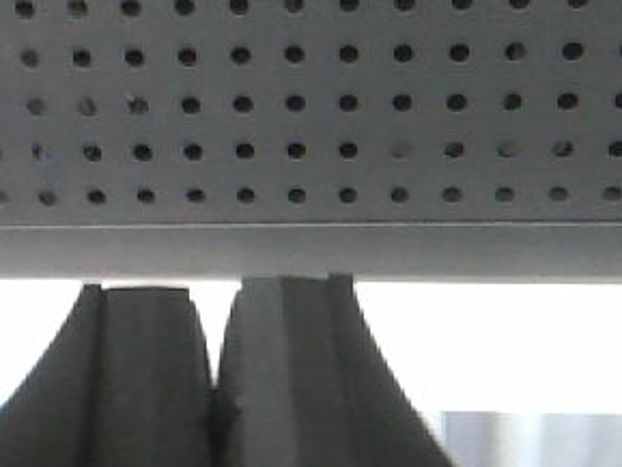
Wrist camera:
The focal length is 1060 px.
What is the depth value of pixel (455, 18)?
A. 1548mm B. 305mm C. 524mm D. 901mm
B.
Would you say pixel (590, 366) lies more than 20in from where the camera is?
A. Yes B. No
B.
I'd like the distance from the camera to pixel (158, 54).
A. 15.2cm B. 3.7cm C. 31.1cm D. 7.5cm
C.
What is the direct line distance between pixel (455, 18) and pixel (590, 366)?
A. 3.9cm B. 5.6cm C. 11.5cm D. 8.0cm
C.
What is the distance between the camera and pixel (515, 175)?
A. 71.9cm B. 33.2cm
B.
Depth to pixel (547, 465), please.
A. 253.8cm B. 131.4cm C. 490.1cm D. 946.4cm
B.
